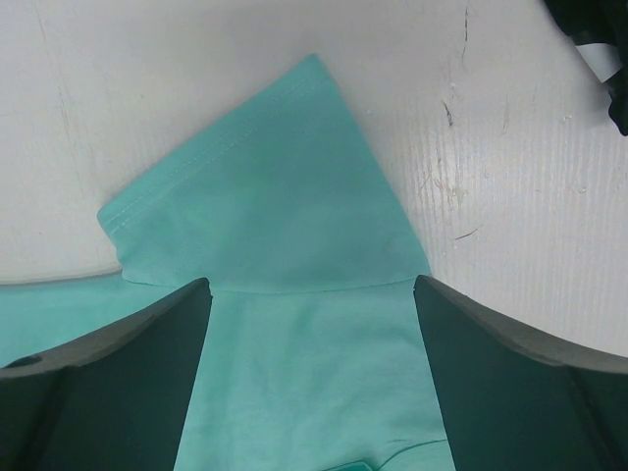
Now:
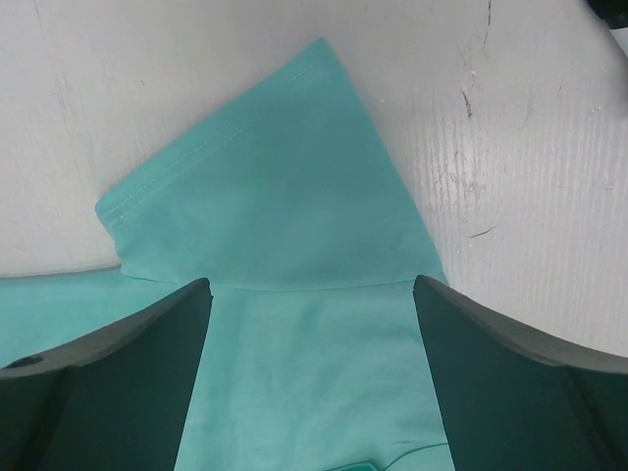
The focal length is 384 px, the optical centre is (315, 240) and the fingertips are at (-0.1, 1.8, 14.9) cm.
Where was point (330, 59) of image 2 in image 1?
[321, 74]
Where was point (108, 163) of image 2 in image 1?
[109, 172]
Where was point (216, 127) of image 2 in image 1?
[214, 137]
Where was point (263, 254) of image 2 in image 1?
[259, 258]
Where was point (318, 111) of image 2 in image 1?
[310, 121]
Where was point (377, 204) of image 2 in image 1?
[367, 209]
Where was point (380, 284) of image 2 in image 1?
[372, 285]
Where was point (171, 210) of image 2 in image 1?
[171, 216]
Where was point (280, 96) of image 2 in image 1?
[274, 108]
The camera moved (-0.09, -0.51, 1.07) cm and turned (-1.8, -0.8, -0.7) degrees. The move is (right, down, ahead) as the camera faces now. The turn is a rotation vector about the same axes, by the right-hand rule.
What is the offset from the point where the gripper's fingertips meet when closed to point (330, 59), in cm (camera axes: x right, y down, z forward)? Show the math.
Match in image 1: (321, 74)
Lens distortion: small
Without the rotation = (321, 74) rotated by (1.8, 0.8, 0.7) degrees = (329, 60)
Parallax in x = 329 - 330 = -1 px, too small to triangulate
Estimated depth ≈ 18.9 cm
Right of the camera = (x - centre x) · depth / focal length = (330 - 315) · 18.9 / 384 = 0.7 cm
Down from the camera = (y - centre y) · depth / focal length = (59 - 240) · 18.9 / 384 = -8.9 cm
From the fingertips = (right, down, depth) - fingertips = (0.7, -8.9, 18.9) - (-0.1, 1.8, 14.9) = (0.8, -10.7, 4.0) cm
Between the fingers? no
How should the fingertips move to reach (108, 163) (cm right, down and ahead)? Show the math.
Match in image 1: (109, 172)
Lens distortion: small
Without the rotation = (109, 172) rotated by (1.8, 0.8, 0.7) degrees = (116, 158)
Parallax in x = 116 - 108 = 8 px, too small to triangulate
Estimated depth ≈ 21.9 cm
Right of the camera = (x - centre x) · depth / focal length = (108 - 315) · 21.9 / 384 = -11.8 cm
Down from the camera = (y - centre y) · depth / focal length = (163 - 240) · 21.9 / 384 = -4.4 cm
From the fingertips = (right, down, depth) - fingertips = (-11.8, -4.4, 21.9) - (-0.1, 1.8, 14.9) = (-11.7, -6.2, 7.0) cm
Between the fingers? no
